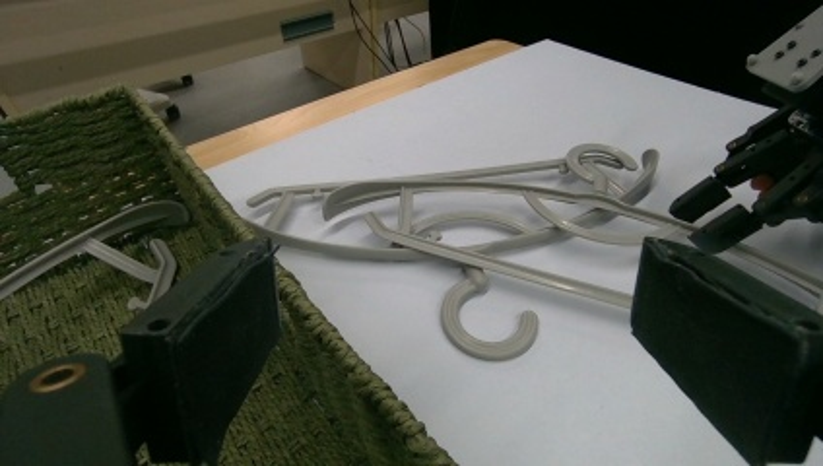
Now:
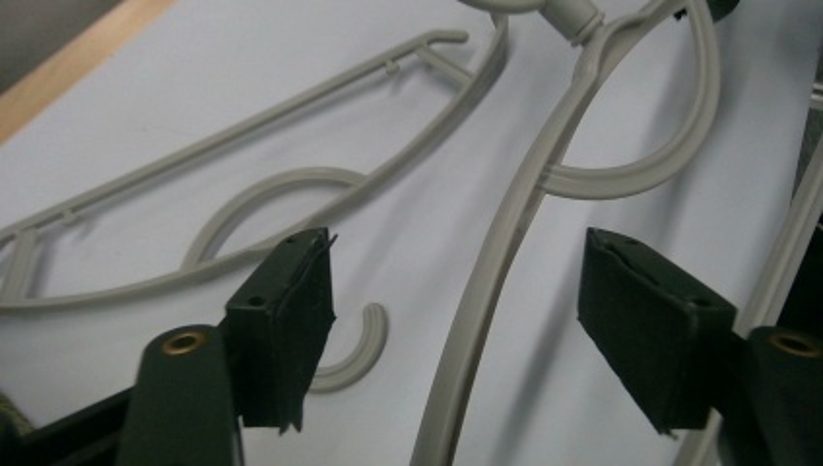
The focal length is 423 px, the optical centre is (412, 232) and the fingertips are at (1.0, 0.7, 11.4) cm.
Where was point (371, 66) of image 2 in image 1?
[549, 165]
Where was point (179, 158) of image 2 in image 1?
[398, 182]
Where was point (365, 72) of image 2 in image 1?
[543, 167]
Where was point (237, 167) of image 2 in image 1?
[435, 200]
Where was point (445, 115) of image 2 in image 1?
[601, 210]
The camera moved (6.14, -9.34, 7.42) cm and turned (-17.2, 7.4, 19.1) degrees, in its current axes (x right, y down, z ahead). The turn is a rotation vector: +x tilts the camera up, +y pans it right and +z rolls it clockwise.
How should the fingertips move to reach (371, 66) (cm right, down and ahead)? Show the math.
Match in image 1: (549, 165)
Lens distortion: small
Without the rotation = (549, 165) rotated by (17.2, -7.4, -19.1) degrees = (450, -7)
Disparity in x = 450 - 371 = 79 px
Pixels from centre = 450 - 412 = 38 px
Depth = (focal length · move right - pixels from centre · move ahead) / disparity = (423 · 6.14 - 38 · 7.42) / 79 = (2597.22 - 281.96) / 79 = 2315.26 / 79 = 29.3 cm
Right of the camera = (x - centre x) · depth / focal length = (371 - 412) · 29.3 / 423 = -2.8 cm
Down from the camera = (y - centre y) · depth / focal length = (66 - 232) · 29.3 / 423 = -11.5 cm
From the fingertips = (right, down, depth) - fingertips = (-2.8, -11.5, 29.3) - (1.0, 0.7, 11.4) = (-3.8, -12.2, 17.9) cm
Between the fingers? no
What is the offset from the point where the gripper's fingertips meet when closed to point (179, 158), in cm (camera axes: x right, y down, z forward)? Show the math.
Match in image 1: (398, 182)
Lens distortion: small
Without the rotation = (398, 182) rotated by (17.2, -7.4, -19.1) degrees = (300, 63)
Disparity in x = 300 - 179 = 121 px
Pixels from centre = 300 - 412 = -112 px
Depth = (focal length · move right - pixels from centre · move ahead) / disparity = (423 · 6.14 - (-112) · 7.42) / 121 = (2597.22 - (-831.04)) / 121 = 3428.26 / 121 = 28.3 cm
Right of the camera = (x - centre x) · depth / focal length = (179 - 412) · 28.3 / 423 = -15.6 cm
Down from the camera = (y - centre y) · depth / focal length = (158 - 232) · 28.3 / 423 = -5.0 cm
From the fingertips = (right, down, depth) - fingertips = (-15.6, -5.0, 28.3) - (1.0, 0.7, 11.4) = (-16.6, -5.7, 16.9) cm
Between the fingers? no
